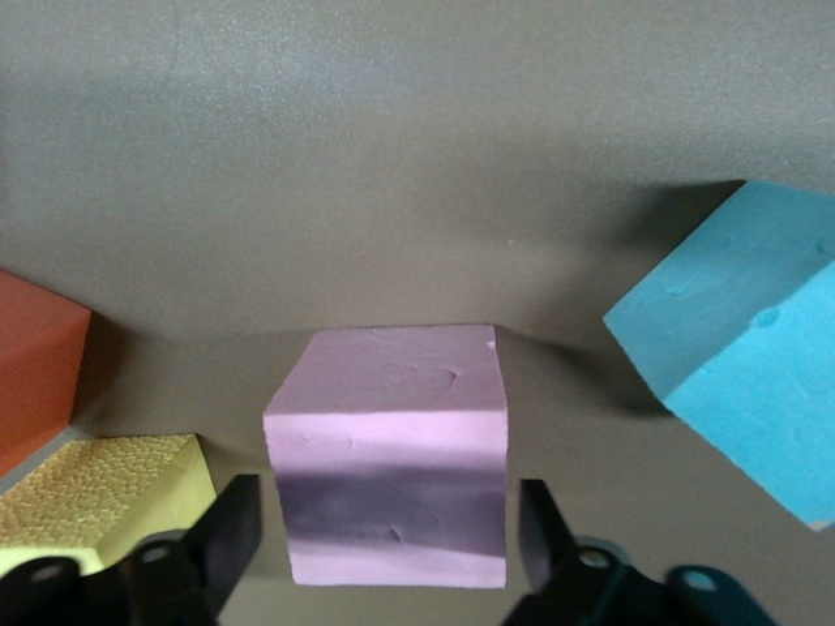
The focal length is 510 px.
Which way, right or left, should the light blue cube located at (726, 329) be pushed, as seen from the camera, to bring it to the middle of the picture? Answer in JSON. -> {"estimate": "left"}
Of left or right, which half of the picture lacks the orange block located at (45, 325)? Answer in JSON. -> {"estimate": "right"}
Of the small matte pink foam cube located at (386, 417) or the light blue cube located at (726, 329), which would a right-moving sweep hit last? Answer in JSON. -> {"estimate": "the light blue cube"}
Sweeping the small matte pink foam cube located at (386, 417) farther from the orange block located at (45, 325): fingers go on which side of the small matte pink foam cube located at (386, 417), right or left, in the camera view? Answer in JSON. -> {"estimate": "left"}
